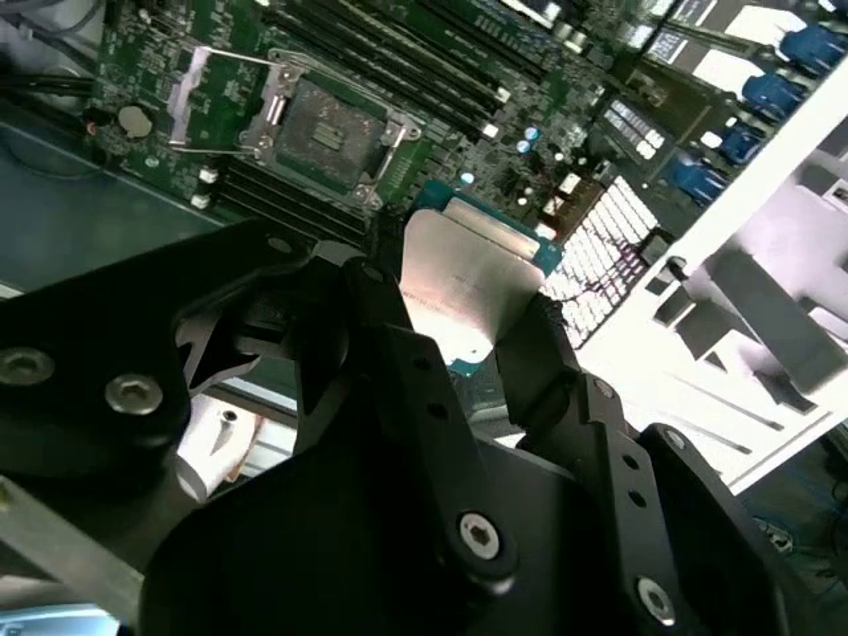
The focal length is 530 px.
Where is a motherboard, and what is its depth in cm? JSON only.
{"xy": [308, 115], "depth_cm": 33.2}
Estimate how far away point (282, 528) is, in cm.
6.1
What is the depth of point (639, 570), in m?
0.069
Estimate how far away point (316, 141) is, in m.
0.341
